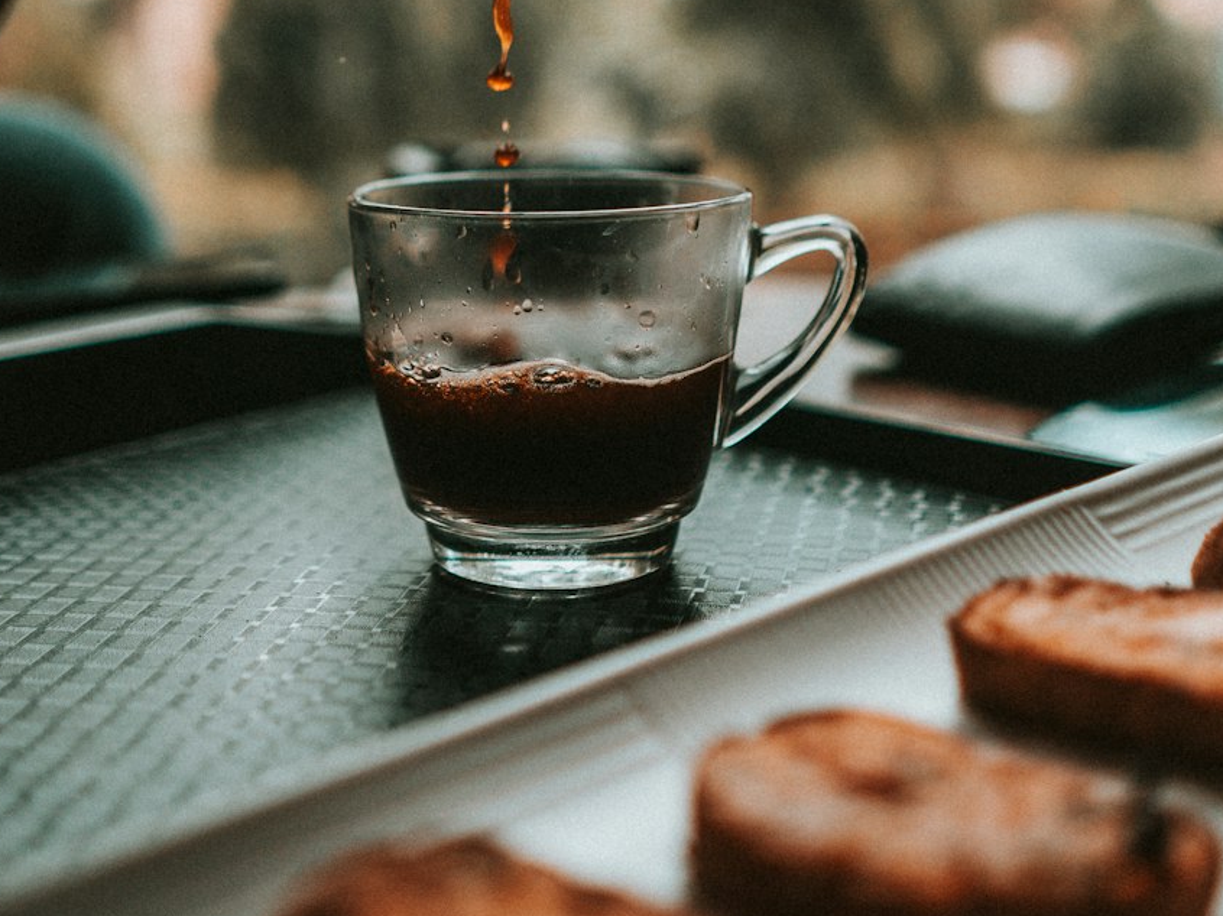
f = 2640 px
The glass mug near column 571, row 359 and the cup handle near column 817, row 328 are 0.065 m apart.
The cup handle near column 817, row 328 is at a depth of 0.522 m.
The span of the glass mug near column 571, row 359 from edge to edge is 0.094 m.
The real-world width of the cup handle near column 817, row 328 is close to 0.022 m.
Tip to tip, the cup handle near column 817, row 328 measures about 0.050 m.
